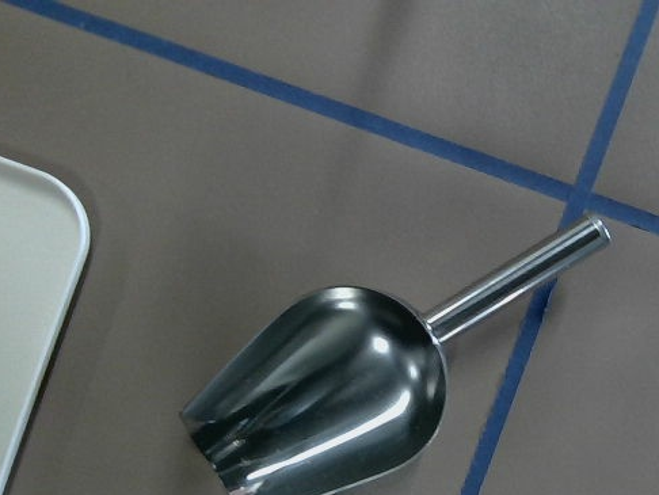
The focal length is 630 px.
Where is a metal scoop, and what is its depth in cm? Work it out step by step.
Position in the image: (330, 400)
Edge pixels: (217, 471), (597, 218)
Span in pixels = √((597 - 217)² + (471 - 218)²) = 457 px
Real span ≈ 23.5 cm
Depth = focal length · real span / span in pixels = 630 · 23.5 / 457 = 32.4 cm
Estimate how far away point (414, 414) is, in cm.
31.0
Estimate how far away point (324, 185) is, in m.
0.333
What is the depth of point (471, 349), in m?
0.337
